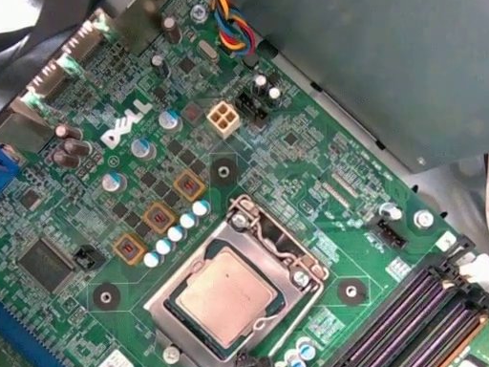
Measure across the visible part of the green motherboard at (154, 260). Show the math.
Actual span: about 15.8 cm
Edges: (61, 361), (308, 96)
Span in the image = sqrt((308 - 61)^2 + (361 - 96)^2) = 362 px
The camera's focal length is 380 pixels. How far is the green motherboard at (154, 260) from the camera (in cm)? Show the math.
Depth = focal length * actual span / span in the image = 380 * 15.8 / 362 = 16.6 cm
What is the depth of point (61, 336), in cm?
16.4
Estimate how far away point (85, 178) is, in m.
0.166
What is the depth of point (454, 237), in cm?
16.0
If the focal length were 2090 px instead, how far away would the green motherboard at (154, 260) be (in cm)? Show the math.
Depth = focal length * actual span / span in the image = 2090 * 15.8 / 362 = 91.2 cm
